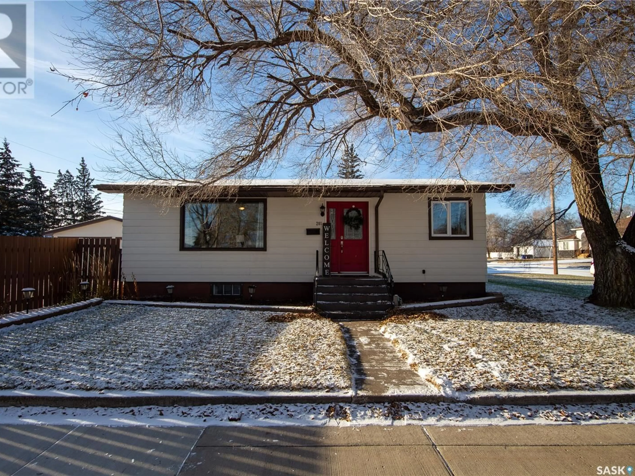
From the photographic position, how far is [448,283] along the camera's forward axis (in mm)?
9944

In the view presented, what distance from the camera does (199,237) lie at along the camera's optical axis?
32.3ft

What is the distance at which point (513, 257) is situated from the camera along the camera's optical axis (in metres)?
51.8

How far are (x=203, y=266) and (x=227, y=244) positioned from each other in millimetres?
842

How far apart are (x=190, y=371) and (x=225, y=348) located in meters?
1.02

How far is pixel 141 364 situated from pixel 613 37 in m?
8.61

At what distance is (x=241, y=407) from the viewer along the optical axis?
329 centimetres

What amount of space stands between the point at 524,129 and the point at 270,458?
6.30 metres

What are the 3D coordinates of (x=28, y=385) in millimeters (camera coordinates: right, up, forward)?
(-2826, -1443, 3470)

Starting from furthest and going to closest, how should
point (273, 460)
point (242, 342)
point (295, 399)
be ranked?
point (242, 342) > point (295, 399) > point (273, 460)

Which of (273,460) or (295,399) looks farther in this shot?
(295,399)

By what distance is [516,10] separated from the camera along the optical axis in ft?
20.3

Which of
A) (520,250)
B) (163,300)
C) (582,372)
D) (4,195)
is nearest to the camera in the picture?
(582,372)

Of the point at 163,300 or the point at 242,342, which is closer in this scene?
the point at 242,342

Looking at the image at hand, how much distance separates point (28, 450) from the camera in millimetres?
2603

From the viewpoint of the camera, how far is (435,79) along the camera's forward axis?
566cm

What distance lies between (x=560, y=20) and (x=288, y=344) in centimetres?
660

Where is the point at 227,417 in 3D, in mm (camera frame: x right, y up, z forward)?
(-781, -1550, 3112)

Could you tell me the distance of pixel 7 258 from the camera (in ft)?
22.4

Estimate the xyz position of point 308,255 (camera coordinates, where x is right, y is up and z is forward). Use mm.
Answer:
(-267, -472, 9871)

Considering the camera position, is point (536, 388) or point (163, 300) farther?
point (163, 300)

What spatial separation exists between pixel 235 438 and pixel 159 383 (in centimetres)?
120

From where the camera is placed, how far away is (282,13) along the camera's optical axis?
6491 mm
